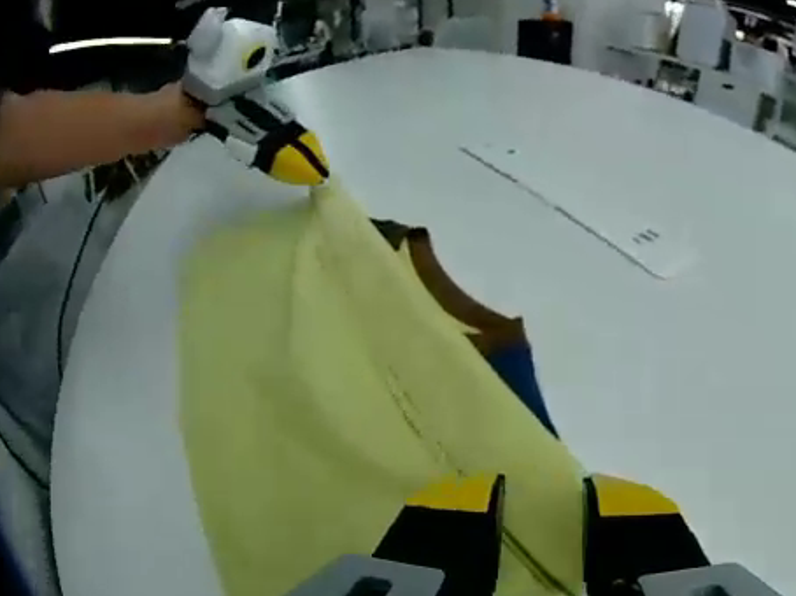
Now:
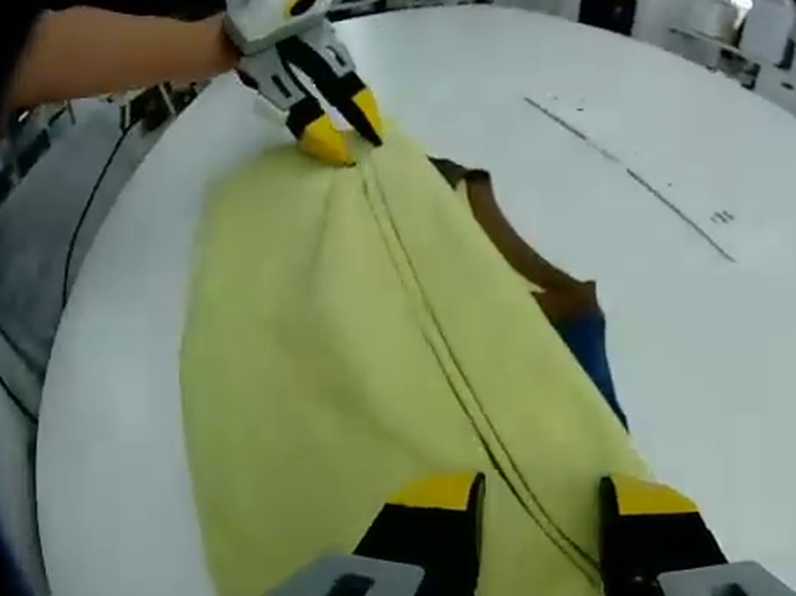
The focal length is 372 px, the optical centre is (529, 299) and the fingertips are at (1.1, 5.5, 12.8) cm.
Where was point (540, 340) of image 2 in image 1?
[480, 375]
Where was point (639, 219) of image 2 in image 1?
[565, 253]
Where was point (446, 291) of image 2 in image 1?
[397, 339]
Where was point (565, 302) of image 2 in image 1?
[496, 339]
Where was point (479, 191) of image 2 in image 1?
[420, 248]
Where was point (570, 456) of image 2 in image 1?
[524, 477]
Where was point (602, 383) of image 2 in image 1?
[534, 403]
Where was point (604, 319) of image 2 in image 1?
[530, 351]
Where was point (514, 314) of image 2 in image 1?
[456, 354]
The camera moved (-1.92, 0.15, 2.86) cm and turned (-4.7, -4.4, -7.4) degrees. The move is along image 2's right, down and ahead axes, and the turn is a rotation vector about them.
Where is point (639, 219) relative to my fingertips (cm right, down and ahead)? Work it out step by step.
Match in image 1: (565, 253)
Lens distortion: too large to triangulate
Depth ≈ 22.7 cm
Right of the camera ≈ 7.0 cm
Down from the camera ≈ -5.1 cm
From the fingertips = (right, down, depth) - fingertips = (7.0, -5.1, 22.7) - (1.1, 5.5, 12.8) = (5.9, -10.6, 9.9) cm
Would closing now pinch that exact spot? no
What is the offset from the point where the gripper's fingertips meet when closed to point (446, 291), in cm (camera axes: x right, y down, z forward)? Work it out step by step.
Match in image 1: (397, 339)
Lens distortion: too large to triangulate
Depth ≈ 16.7 cm
Right of the camera = (x - centre x) * depth / focal length = (446 - 529) * 16.7 / 372 = -3.7 cm
Down from the camera = (y - centre y) * depth / focal length = (291 - 299) * 16.7 / 372 = -0.4 cm
From the fingertips = (right, down, depth) - fingertips = (-3.7, -0.4, 16.7) - (1.1, 5.5, 12.8) = (-4.8, -5.9, 3.9) cm
Would closing now pinch that exact spot? no
